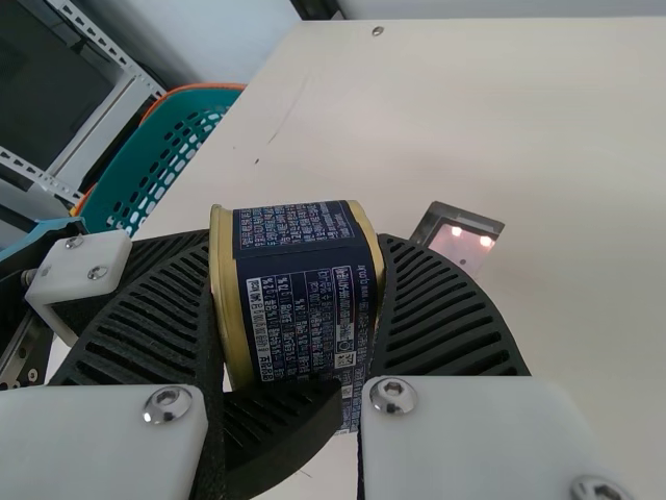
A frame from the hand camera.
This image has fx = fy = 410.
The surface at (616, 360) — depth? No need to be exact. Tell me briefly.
Approximately 22 cm.
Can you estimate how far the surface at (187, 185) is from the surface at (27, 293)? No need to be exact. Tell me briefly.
Around 40 cm, point to point.
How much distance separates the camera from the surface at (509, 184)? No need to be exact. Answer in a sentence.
That's 30 cm.
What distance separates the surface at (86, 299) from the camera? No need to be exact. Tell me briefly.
Around 15 cm.
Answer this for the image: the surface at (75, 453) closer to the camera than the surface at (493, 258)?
yes
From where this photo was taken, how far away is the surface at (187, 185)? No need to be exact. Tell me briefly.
Approximately 52 cm.
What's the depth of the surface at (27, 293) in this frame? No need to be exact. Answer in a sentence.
It's 15 cm away.
